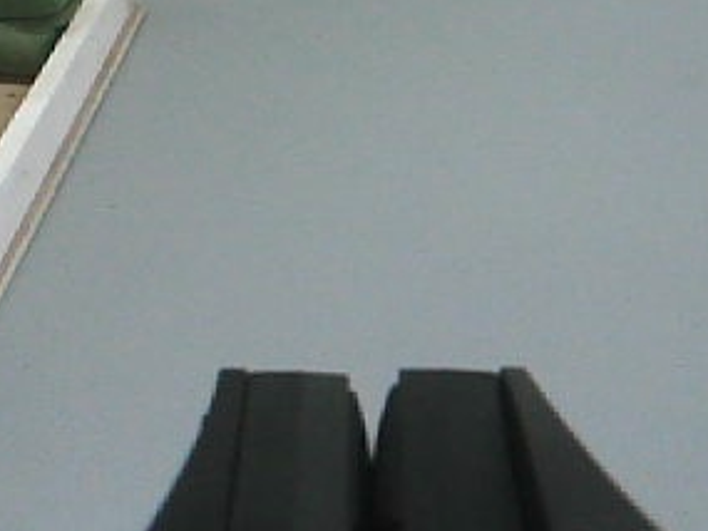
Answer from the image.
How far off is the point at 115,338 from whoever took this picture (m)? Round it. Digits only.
1.4
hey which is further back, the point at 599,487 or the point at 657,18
point at 657,18
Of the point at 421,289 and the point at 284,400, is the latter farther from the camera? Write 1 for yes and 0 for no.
0
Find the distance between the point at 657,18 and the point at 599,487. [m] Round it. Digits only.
1.8
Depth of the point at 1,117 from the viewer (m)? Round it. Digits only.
1.7
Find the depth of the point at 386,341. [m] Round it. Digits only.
1.4
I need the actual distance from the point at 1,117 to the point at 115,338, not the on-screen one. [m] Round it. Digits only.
0.4
